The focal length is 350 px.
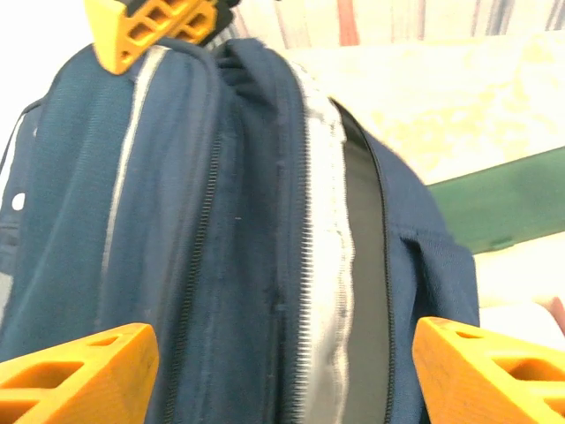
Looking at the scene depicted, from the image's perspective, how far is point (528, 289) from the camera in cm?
26.5

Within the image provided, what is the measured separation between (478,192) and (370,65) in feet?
0.889

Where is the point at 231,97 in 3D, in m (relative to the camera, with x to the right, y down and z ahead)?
(-0.021, -0.050, 0.153)

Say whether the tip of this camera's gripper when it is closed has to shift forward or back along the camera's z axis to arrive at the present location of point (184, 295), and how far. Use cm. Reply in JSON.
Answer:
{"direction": "forward", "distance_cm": 3.0}

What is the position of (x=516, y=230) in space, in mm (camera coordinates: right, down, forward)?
(195, 17, 278)

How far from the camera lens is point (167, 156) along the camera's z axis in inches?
5.68

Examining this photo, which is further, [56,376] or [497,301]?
[497,301]

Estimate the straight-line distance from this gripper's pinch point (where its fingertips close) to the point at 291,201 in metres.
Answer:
0.046

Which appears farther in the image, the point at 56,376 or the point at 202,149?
the point at 202,149

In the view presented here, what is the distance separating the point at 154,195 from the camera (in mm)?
144

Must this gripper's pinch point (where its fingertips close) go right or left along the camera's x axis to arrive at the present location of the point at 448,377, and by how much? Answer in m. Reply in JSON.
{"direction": "right", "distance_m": 0.036}

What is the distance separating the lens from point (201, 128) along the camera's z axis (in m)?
0.137

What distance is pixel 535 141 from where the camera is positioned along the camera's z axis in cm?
34.7

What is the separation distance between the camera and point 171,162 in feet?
0.462

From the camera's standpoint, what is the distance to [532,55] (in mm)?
417

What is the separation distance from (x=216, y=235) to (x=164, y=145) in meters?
0.046

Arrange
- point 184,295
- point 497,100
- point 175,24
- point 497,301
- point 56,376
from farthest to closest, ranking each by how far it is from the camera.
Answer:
1. point 497,100
2. point 497,301
3. point 175,24
4. point 184,295
5. point 56,376

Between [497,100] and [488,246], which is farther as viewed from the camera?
[497,100]

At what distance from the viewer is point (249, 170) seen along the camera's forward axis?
0.481 ft

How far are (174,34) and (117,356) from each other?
16.1 centimetres

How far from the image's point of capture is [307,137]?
128 mm

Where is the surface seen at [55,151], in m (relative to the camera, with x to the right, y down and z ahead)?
(-0.125, -0.033, 0.190)

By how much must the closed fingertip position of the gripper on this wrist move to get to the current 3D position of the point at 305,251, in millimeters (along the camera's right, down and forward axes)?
(8, -20, 24)

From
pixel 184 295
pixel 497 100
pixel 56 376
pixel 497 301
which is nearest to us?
pixel 56 376

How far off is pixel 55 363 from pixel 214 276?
0.215 feet

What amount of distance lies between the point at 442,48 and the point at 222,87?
0.443 meters
